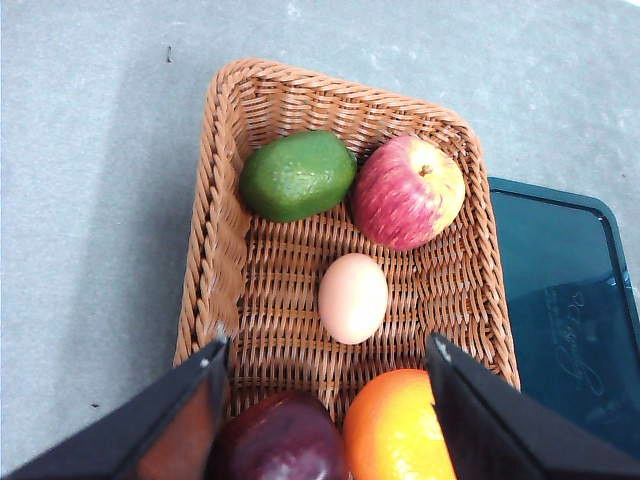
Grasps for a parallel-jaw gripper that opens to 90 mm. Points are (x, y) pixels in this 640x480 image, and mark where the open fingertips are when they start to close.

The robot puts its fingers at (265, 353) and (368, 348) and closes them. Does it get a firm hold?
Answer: No

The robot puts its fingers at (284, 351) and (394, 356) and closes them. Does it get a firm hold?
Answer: No

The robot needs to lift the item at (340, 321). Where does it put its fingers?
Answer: [[336, 253], [348, 357]]

